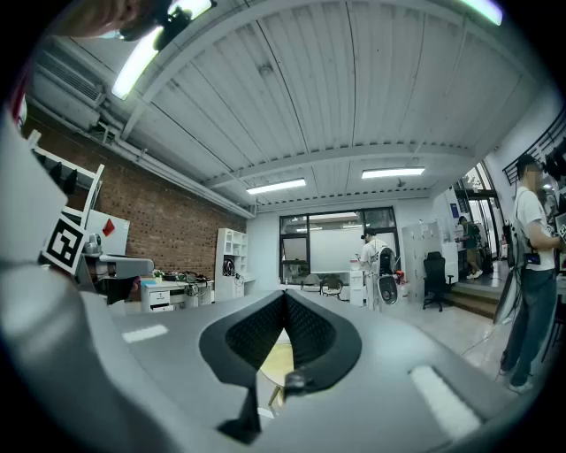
Need the closer of point (168, 249) and point (391, 191) to the camera.
point (168, 249)
Need the closer of point (333, 176) and point (364, 134) to the camera.
point (364, 134)
Need the closer of point (348, 240) and point (388, 279) to the camera.
point (388, 279)
How far is point (279, 120) from me, looking through this camera?
about 1.40 meters
Distance, point (388, 279) to point (391, 191)?
about 2.51 meters
What's the straight distance from point (168, 249) over to point (364, 134)?
about 3.61 meters
